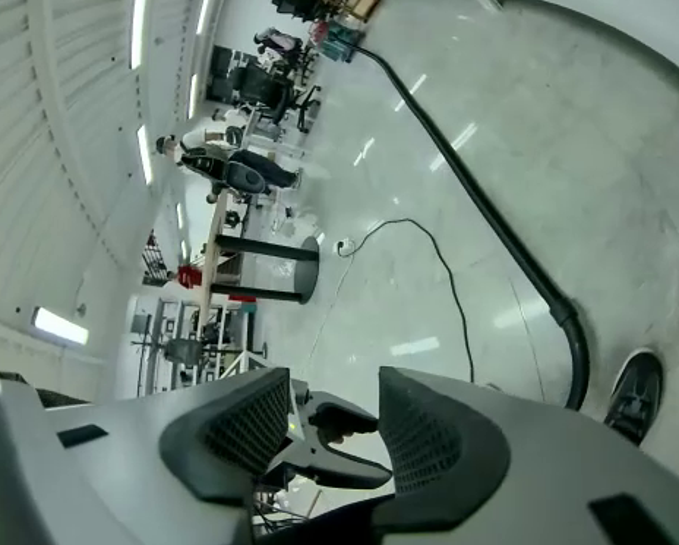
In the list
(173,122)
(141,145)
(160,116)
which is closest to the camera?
(141,145)

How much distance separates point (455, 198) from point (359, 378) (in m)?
0.878

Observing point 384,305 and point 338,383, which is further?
point 338,383

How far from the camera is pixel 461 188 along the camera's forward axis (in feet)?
2.122

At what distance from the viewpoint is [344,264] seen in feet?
4.261

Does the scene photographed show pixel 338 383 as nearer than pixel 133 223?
Yes

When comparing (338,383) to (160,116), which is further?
(160,116)

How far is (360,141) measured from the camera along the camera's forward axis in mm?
1294

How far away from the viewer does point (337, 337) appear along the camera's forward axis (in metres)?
1.257

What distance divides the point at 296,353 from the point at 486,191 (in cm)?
178.2

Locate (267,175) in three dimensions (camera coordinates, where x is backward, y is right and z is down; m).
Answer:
(-2.565, -0.911, -1.223)

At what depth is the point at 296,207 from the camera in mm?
2489

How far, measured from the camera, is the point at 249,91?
2.341m

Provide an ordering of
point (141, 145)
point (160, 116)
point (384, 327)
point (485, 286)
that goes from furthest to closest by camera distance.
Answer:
point (160, 116)
point (141, 145)
point (384, 327)
point (485, 286)

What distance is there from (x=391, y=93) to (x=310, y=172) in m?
1.280

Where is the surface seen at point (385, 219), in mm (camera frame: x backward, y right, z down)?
(-1000, 214, -247)

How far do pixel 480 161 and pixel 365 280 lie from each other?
71.0 cm

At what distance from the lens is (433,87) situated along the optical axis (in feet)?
2.464

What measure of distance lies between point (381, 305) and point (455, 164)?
2.043ft

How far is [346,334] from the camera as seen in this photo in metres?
1.181

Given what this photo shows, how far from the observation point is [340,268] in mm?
1333

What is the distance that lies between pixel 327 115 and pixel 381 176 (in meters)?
1.509

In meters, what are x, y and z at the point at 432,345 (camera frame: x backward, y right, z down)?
(-0.687, 0.305, 0.240)
